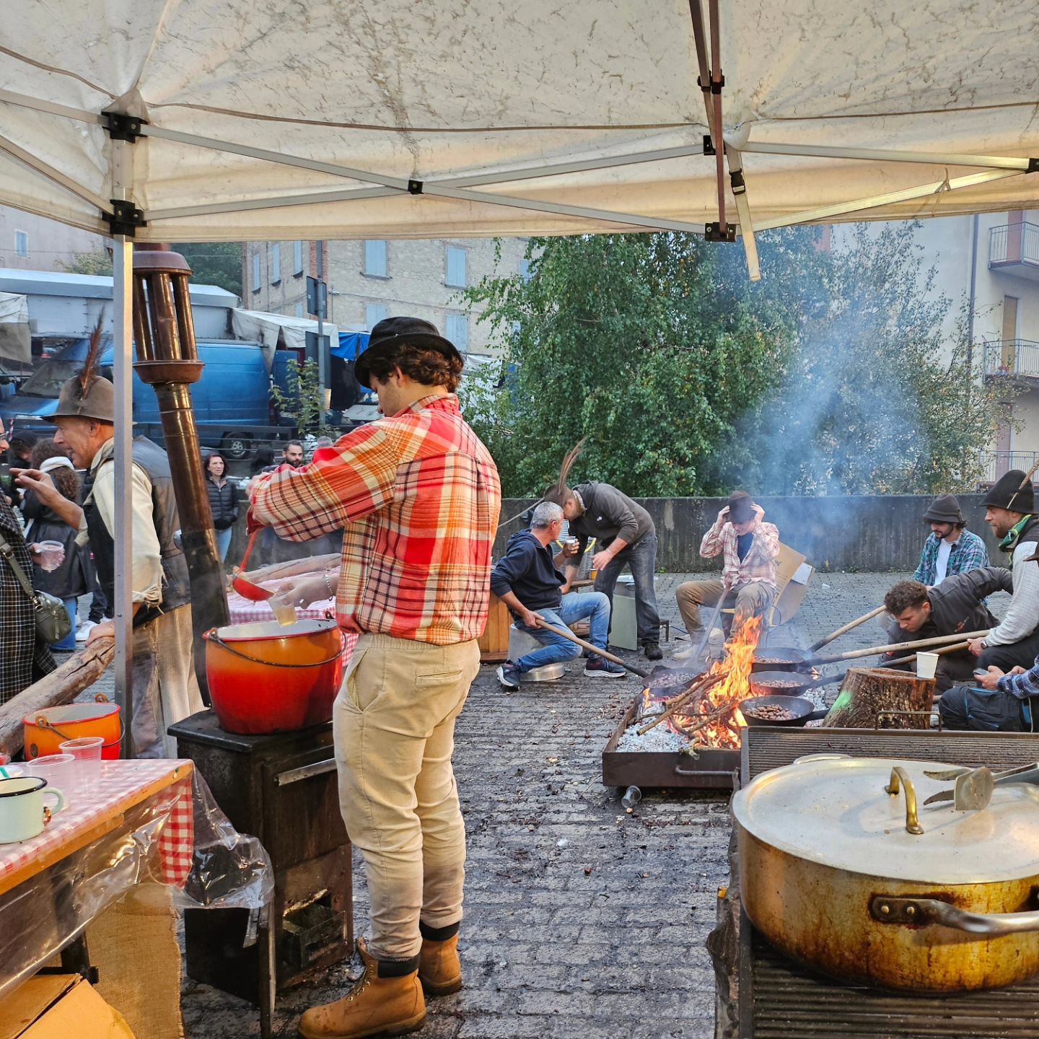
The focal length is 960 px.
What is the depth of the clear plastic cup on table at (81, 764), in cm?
299.0
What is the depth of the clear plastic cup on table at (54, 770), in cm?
282.4
